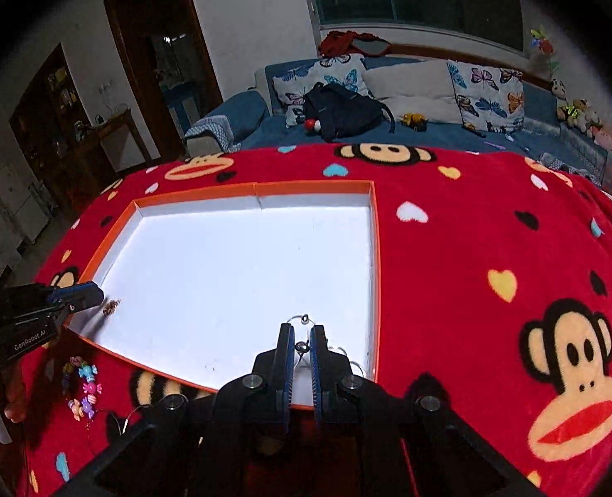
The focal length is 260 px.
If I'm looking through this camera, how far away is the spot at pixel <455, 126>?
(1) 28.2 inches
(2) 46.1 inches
(2) 46.1 inches

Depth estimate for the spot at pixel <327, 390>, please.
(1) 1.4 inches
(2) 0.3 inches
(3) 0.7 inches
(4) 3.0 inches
(4) 3.0 inches

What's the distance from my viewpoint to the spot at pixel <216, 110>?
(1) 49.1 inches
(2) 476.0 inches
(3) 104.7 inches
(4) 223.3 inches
(1) 49.1 inches

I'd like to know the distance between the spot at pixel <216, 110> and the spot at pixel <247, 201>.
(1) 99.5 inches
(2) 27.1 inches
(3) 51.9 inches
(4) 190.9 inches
(3) 51.9 inches

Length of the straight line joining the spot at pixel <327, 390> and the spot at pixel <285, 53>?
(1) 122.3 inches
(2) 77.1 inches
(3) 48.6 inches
(2) 77.1 inches

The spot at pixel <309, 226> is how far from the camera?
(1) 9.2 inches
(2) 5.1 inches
(1) 9.2 inches

